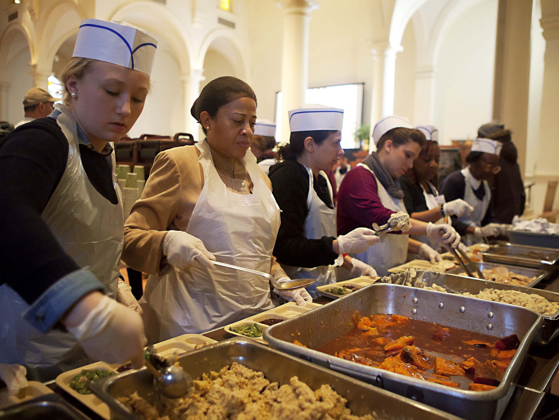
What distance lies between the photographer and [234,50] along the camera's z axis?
15278 millimetres

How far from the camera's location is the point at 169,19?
12.1m

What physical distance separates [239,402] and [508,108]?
6166 mm

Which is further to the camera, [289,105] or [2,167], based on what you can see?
[289,105]

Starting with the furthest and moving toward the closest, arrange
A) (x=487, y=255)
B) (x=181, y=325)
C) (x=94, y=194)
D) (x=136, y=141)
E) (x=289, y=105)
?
(x=289, y=105)
(x=136, y=141)
(x=487, y=255)
(x=181, y=325)
(x=94, y=194)

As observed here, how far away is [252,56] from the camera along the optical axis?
15625 mm

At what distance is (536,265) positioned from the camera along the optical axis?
9.29ft

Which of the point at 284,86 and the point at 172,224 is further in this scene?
the point at 284,86

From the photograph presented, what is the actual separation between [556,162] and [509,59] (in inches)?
125

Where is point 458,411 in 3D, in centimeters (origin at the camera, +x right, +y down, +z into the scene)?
(36, 41, 87)

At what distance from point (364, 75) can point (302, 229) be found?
12.0 metres

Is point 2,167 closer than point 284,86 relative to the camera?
Yes

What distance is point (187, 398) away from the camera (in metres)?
0.95

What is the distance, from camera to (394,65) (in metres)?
11.0

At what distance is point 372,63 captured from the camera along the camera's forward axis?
42.8 feet

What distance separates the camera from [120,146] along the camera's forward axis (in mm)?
4281

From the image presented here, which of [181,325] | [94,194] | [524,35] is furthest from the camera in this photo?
[524,35]

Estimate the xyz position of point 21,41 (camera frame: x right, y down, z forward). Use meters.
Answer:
(-4.00, -2.61, 6.52)

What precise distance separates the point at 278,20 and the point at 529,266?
13.9 m

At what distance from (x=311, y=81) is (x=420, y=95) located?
368 centimetres

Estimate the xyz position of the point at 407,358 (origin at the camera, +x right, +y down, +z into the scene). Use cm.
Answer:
(39, 45, 130)

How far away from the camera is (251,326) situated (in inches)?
58.3

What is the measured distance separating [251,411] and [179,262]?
2.40 ft
